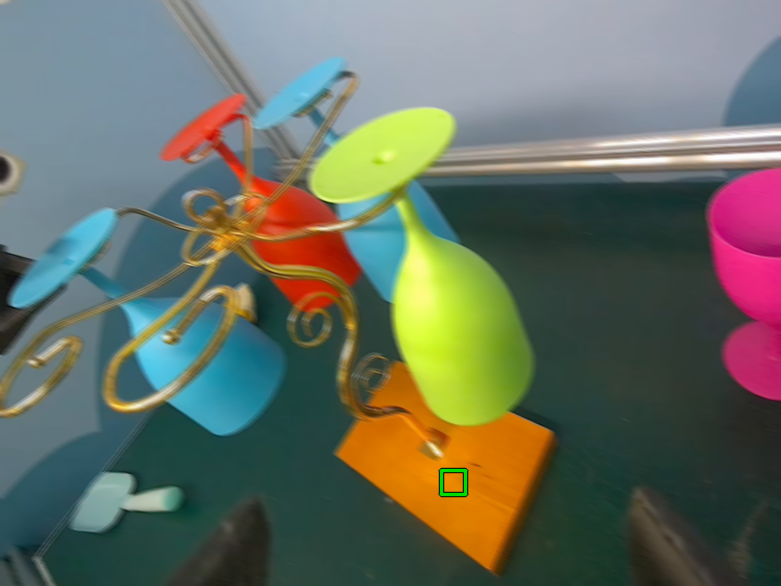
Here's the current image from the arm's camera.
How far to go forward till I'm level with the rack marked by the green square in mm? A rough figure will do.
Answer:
233 millimetres
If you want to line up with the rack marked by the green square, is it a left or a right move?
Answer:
right
